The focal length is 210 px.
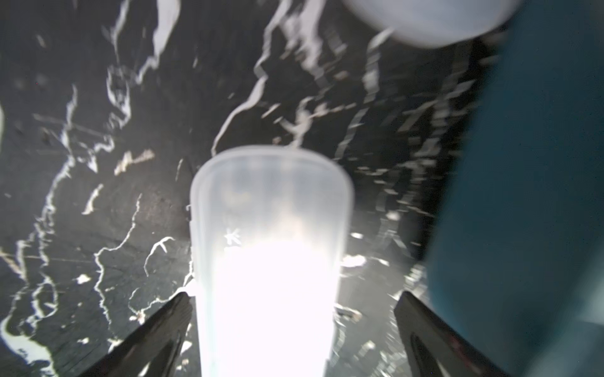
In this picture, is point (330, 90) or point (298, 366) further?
point (298, 366)

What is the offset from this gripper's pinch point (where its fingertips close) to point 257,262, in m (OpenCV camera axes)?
(-0.022, -0.007, 0.028)

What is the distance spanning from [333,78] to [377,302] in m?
0.137

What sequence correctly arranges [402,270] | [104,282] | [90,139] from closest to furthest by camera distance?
1. [90,139]
2. [104,282]
3. [402,270]

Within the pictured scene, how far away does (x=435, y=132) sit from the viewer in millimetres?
115

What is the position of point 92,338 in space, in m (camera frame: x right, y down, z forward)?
(-0.120, 0.086, 0.125)

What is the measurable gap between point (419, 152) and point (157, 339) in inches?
5.48

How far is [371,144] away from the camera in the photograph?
0.112 metres

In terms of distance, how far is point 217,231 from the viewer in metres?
0.114

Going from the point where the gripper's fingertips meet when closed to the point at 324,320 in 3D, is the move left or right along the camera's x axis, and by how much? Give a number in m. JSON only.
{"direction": "right", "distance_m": 0.020}

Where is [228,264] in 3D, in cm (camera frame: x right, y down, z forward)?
(-3.8, 4.3, 12.1)

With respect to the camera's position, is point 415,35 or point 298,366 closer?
point 415,35

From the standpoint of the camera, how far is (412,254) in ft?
0.449

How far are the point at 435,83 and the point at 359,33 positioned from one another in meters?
0.046

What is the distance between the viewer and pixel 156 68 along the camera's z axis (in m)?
0.090

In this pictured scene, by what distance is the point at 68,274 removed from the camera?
111 millimetres

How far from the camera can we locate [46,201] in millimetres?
100

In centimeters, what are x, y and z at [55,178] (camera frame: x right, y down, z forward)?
(-11.1, -0.2, 9.7)

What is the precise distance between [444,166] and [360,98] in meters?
0.064

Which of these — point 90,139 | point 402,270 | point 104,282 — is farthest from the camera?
point 402,270

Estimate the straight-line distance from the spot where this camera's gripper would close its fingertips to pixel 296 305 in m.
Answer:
0.046

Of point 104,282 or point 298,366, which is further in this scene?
point 298,366

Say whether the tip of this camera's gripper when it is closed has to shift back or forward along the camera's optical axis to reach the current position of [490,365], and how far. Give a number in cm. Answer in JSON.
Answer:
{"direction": "back", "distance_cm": 3.7}

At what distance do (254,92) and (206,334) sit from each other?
0.140 meters

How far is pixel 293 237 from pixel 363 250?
0.149 feet

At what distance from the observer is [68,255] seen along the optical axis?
10.9 cm

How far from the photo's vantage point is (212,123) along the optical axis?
0.325 ft
